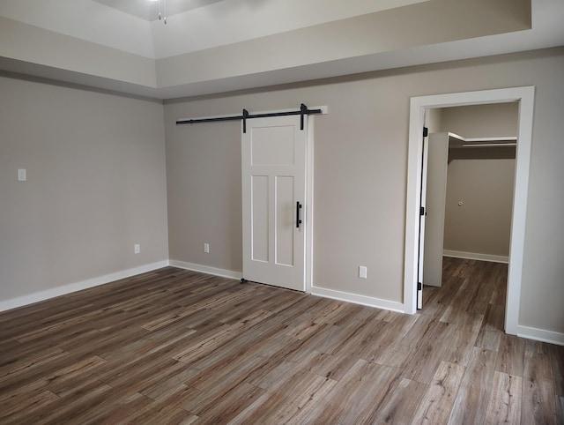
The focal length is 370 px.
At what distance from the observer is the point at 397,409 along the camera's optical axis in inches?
91.0

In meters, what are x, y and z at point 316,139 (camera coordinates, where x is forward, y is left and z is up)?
(4.21, -0.39, 0.82)

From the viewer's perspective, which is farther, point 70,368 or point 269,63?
point 269,63

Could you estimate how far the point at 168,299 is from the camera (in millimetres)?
4238

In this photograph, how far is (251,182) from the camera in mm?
4691

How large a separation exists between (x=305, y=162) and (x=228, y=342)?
6.88 feet

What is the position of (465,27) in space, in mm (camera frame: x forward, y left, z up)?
(2807, -1375, 1382)

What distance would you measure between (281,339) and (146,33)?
359cm

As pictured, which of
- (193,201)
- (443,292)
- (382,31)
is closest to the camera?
(382,31)

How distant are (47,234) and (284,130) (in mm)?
2918

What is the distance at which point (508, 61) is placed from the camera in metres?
3.16

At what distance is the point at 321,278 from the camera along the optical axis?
4336mm

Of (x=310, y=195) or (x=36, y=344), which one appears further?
(x=310, y=195)

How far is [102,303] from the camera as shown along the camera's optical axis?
4105 millimetres

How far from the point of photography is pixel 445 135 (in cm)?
454

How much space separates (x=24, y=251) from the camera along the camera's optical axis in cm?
400

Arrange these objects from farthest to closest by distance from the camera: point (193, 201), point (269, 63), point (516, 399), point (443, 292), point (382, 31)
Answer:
point (193, 201), point (443, 292), point (269, 63), point (382, 31), point (516, 399)

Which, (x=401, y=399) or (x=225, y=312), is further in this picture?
(x=225, y=312)

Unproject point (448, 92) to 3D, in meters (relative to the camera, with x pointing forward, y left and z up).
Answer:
(3.44, -1.52, 1.10)

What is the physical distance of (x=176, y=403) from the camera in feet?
7.76

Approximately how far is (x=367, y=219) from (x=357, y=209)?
0.15m

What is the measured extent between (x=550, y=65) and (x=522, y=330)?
2215 millimetres

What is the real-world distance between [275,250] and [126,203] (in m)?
2.13
